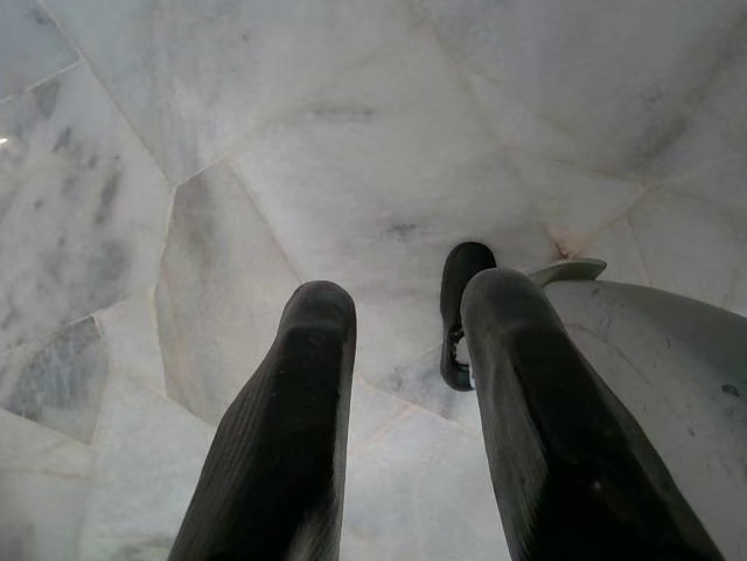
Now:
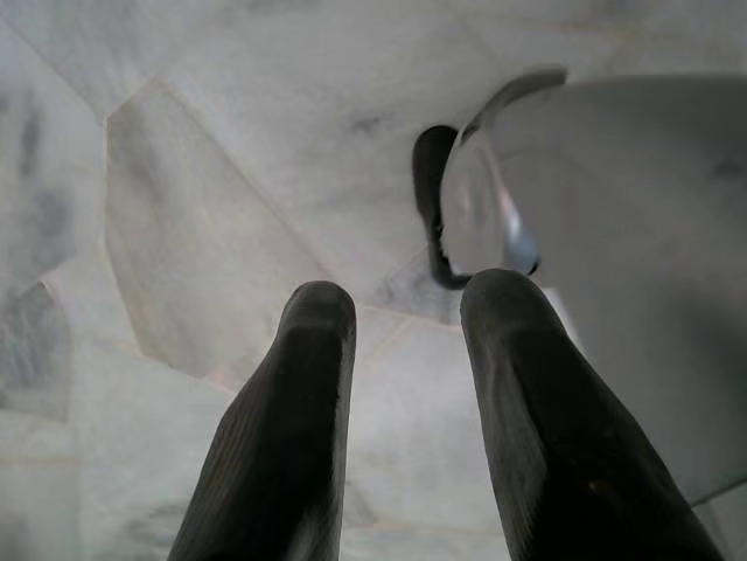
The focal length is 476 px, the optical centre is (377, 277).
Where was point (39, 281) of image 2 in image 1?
[90, 316]
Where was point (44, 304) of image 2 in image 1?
[91, 337]
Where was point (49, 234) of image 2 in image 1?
[107, 277]
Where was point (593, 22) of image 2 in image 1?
[620, 172]
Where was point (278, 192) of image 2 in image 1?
[314, 274]
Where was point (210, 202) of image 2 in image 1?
[252, 273]
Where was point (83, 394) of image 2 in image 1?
[108, 422]
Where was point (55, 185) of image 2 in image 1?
[121, 236]
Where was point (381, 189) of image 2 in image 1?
[406, 288]
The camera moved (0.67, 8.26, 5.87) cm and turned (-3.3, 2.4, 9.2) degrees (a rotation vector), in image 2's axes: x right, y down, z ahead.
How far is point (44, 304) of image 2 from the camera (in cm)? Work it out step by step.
Match in image 1: (91, 337)
Lens distortion: small
Without the rotation = (91, 337) rotated by (3.3, -2.4, -9.2) degrees = (77, 358)
Shift in y = 358 - 304 = 54 px
Pixels from centre = 358 - 277 = 81 px
Depth = (focal length * move down - pixels from centre * move ahead) / shift = (476 * 8.26 - 81 * 5.87) / 54 = (3931.76 - 475.47) / 54 = 3456.29 / 54 = 64.0 cm
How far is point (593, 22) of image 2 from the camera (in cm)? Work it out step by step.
Match in image 1: (620, 172)
Lens distortion: small
Without the rotation = (620, 172) rotated by (3.3, -2.4, -9.2) degrees = (577, 109)
Shift in y = 109 - 22 = 87 px
Pixels from centre = 109 - 277 = -168 px
Depth = (focal length * move down - pixels from centre * move ahead) / shift = (476 * 8.26 - (-168) * 5.87) / 87 = (3931.76 - (-986.16)) / 87 = 4917.92 / 87 = 56.5 cm
